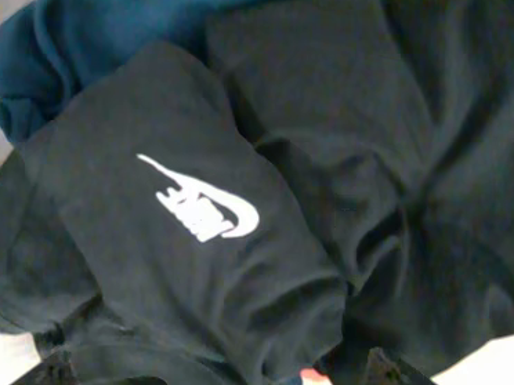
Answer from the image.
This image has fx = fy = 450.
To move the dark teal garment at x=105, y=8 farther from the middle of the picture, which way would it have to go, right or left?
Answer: left
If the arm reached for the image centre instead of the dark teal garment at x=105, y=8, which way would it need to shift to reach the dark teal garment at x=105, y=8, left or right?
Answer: left
